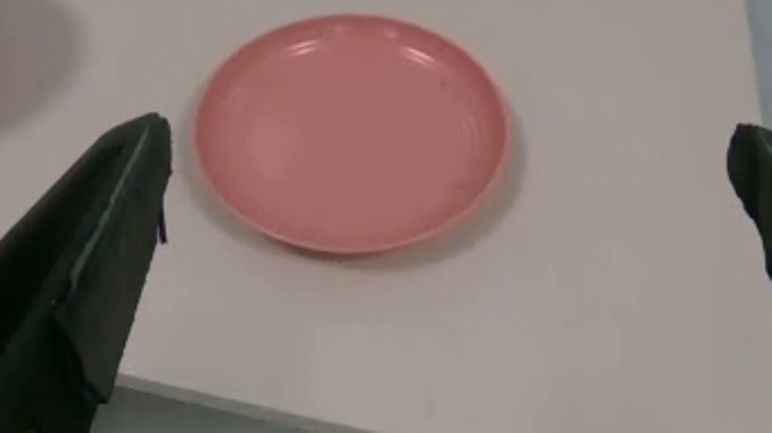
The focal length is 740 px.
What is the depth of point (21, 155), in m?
0.420
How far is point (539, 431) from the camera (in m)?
0.339
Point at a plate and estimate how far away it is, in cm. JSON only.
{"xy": [348, 131], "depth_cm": 45.4}
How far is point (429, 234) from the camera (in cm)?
39.4
